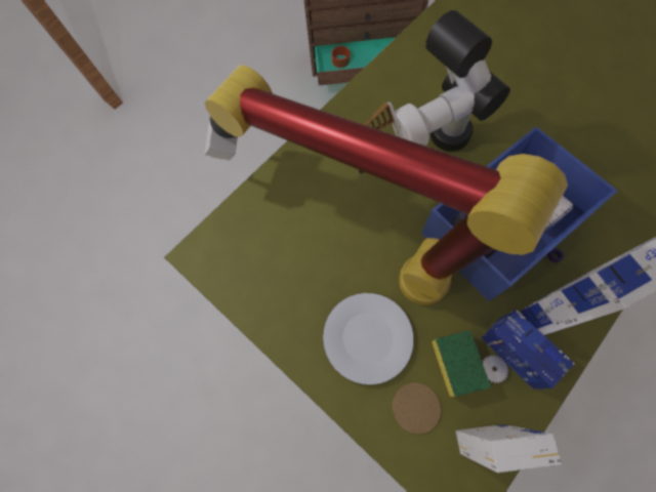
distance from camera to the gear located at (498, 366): 76 cm
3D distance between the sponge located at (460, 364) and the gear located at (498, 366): 9 cm
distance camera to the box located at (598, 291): 54 cm
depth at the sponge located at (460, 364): 74 cm
